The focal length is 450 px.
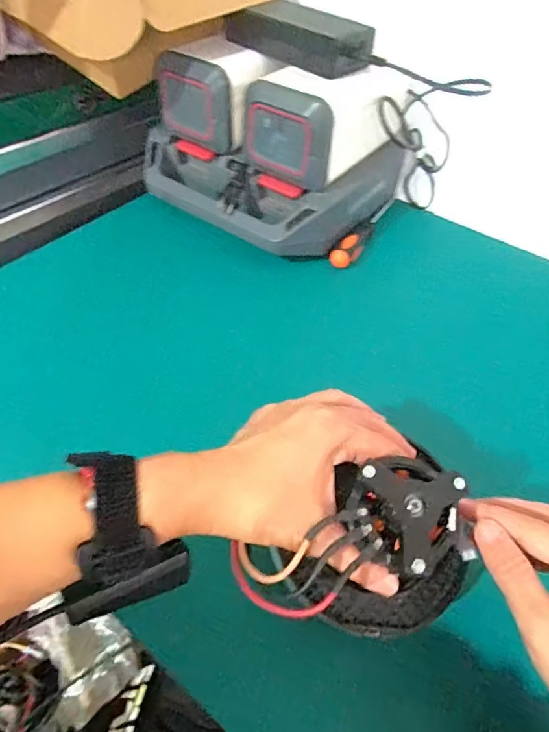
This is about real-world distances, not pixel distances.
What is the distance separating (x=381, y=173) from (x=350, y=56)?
13.4 cm

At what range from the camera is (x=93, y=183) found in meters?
0.65

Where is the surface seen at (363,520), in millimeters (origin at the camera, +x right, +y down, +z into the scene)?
(47, 81, 236)

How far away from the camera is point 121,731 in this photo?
40.3 cm

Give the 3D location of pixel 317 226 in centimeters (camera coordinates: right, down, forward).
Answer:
(4.8, -15.6, 50.8)

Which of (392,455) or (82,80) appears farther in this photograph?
(82,80)

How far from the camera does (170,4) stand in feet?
1.50

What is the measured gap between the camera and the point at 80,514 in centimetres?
20.5

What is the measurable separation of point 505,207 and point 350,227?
1.403 ft

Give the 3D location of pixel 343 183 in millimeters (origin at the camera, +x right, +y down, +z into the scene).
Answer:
(79, -209, 518)

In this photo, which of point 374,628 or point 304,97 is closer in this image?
point 374,628

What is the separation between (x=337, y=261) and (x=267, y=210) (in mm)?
112

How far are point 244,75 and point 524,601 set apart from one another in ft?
1.81

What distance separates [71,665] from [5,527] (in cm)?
48.5

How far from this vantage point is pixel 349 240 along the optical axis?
0.55 m

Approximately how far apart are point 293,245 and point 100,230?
247mm

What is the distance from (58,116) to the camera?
22.51 inches

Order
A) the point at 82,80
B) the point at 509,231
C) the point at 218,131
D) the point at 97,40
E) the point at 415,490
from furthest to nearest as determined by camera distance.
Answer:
the point at 509,231 → the point at 82,80 → the point at 218,131 → the point at 97,40 → the point at 415,490

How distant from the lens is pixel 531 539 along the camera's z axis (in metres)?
0.25

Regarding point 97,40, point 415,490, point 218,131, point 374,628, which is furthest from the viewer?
point 218,131

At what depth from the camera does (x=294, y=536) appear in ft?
0.76

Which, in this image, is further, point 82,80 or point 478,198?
point 478,198

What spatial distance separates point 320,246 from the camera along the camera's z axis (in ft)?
1.74
